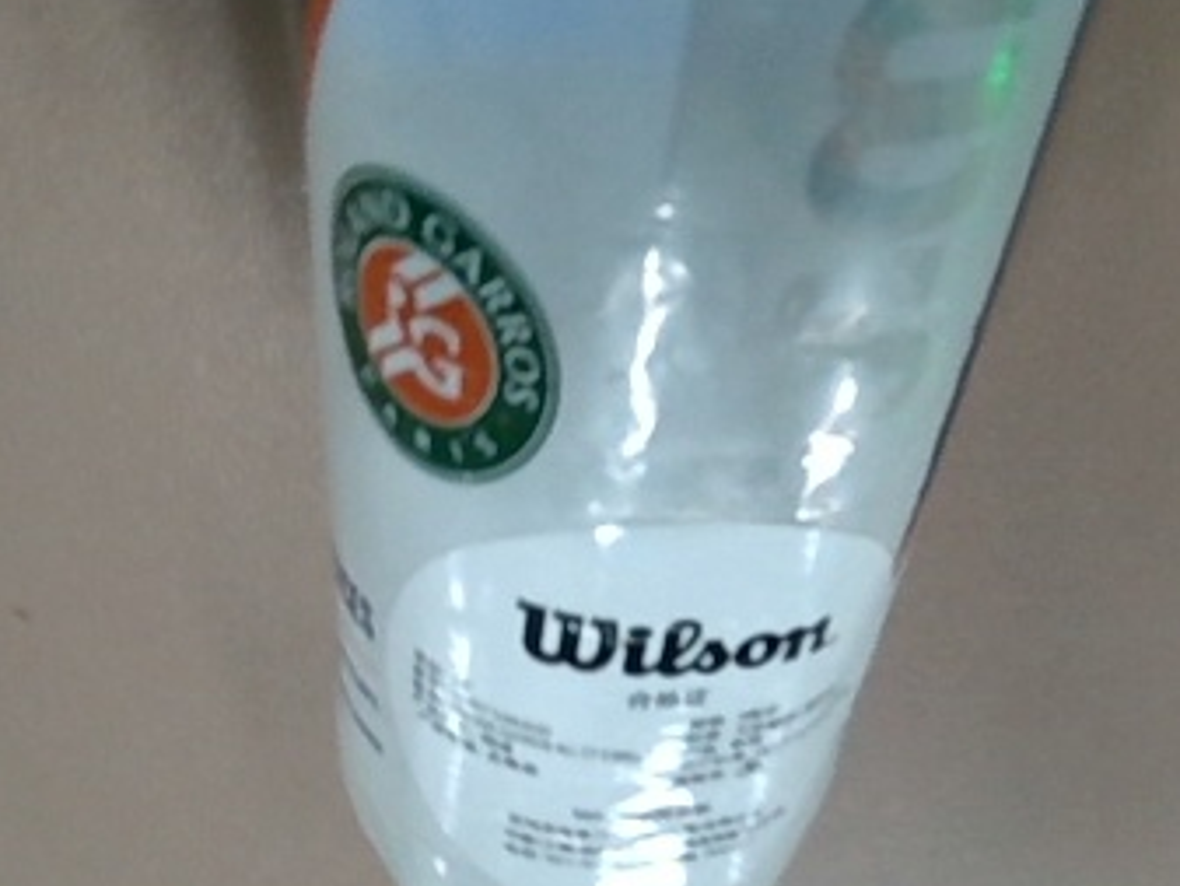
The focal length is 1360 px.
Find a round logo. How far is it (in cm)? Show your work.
Location: (446, 337)
Edges: (358, 168), (509, 468)
Apparent size = sqrt((509 - 358)^2 + (468 - 168)^2) = 336 px
True size: about 2.9 cm
Distance from the camera = focal length * true size / apparent size = 1360 * 2.9 / 336 = 11.7 cm
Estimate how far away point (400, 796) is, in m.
0.175
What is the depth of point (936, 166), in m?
0.107
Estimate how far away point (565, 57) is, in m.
0.099
